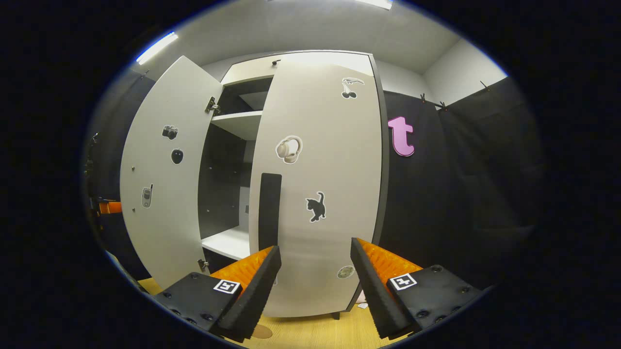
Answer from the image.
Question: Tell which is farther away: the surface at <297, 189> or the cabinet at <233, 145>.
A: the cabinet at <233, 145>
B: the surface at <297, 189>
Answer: A

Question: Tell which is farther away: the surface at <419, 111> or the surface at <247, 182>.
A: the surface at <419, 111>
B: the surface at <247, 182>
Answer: A

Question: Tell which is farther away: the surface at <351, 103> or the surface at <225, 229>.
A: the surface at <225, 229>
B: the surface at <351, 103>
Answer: A

